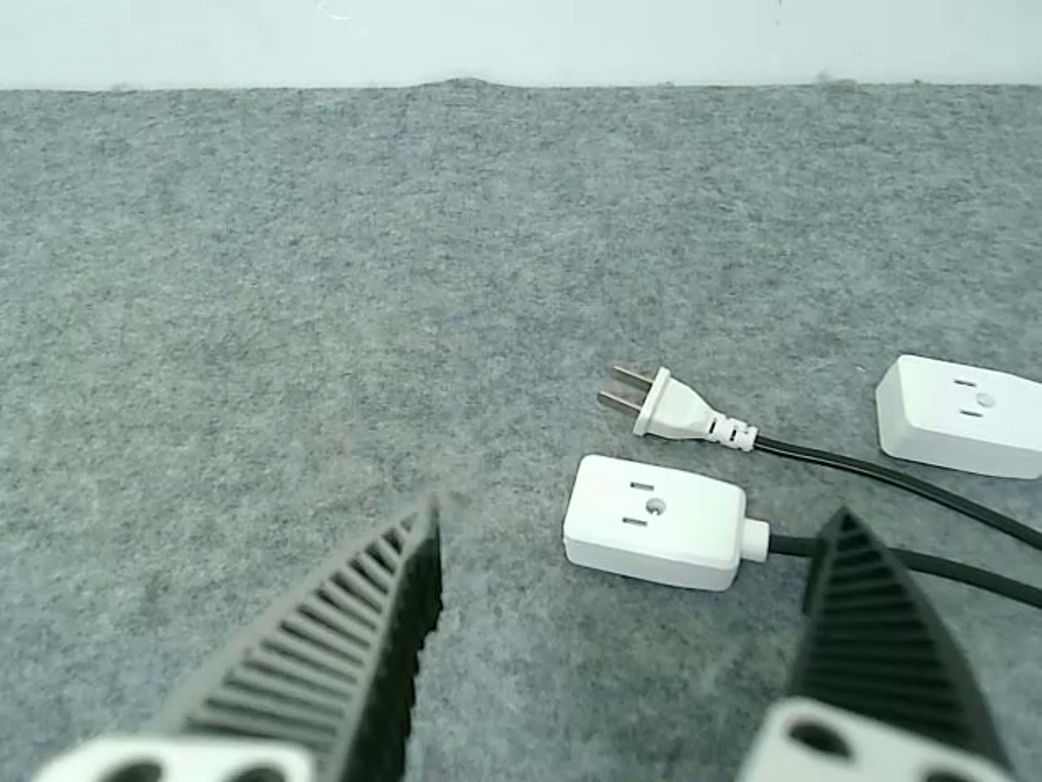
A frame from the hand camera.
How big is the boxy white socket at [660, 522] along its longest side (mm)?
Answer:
~58 millimeters
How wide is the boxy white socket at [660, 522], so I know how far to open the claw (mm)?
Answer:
~34 millimeters
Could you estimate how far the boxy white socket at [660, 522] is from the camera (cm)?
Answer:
~21.4 centimeters
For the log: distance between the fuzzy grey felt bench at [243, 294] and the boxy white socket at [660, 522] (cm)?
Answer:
~19.8 centimeters
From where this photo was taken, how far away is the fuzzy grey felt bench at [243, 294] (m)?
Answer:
~0.308 meters
